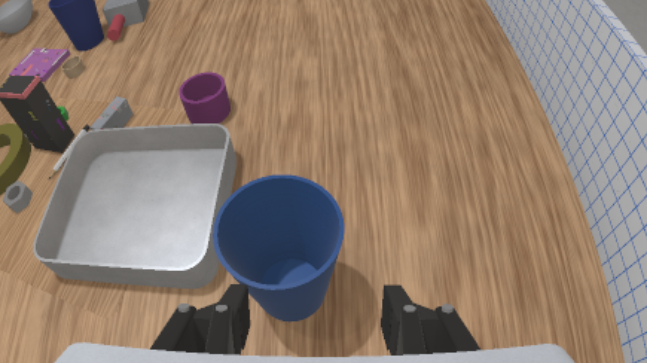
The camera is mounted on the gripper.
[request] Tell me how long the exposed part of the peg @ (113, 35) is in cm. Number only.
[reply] 5.1
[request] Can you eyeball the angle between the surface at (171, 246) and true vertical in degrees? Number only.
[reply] 90
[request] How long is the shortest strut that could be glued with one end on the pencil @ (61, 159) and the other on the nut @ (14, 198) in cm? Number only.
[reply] 2.6
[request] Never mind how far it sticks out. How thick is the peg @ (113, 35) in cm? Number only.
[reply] 2.1
